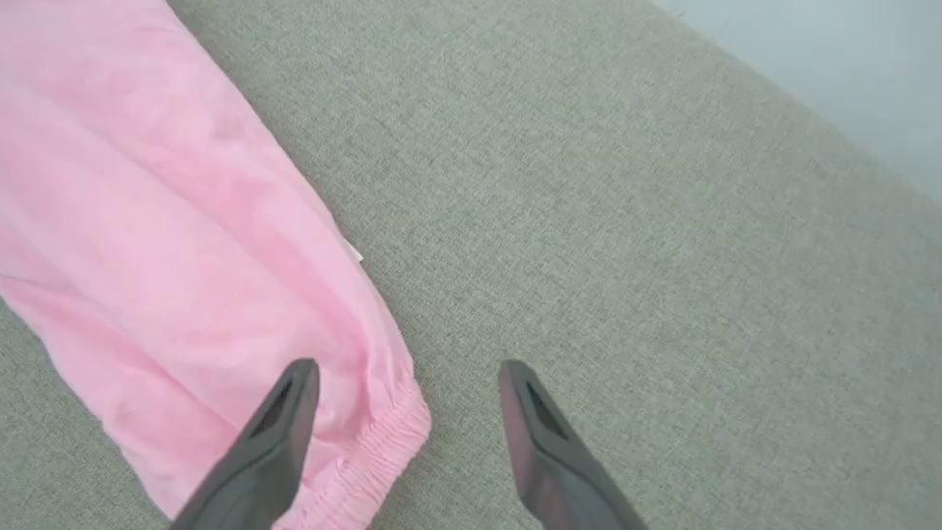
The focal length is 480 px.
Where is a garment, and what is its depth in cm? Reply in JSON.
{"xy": [41, 108], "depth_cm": 20.3}
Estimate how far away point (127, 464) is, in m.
0.19
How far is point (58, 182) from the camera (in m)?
0.19
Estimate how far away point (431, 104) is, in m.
0.24
